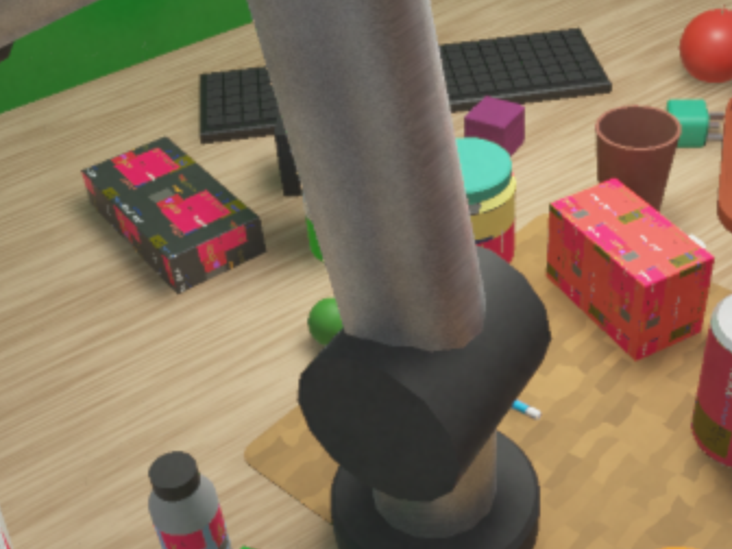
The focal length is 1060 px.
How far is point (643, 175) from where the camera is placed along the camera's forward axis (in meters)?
0.874

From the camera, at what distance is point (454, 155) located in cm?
53.0

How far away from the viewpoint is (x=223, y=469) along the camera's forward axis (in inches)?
30.06

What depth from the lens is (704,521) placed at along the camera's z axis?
0.689 metres

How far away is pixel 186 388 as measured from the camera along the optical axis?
83.2 cm

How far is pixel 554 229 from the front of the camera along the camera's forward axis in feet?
2.816

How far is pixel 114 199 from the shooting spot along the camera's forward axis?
975 millimetres

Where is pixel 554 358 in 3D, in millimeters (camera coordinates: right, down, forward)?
(148, 66, 822)

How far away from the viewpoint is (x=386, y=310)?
1.788ft

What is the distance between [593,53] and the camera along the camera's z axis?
116.9 cm

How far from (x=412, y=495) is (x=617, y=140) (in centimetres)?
44.9

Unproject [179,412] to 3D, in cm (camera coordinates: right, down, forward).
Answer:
(-14.4, 10.7, 81.2)

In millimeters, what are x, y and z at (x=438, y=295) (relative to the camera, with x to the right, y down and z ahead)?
(38, 11, 545)
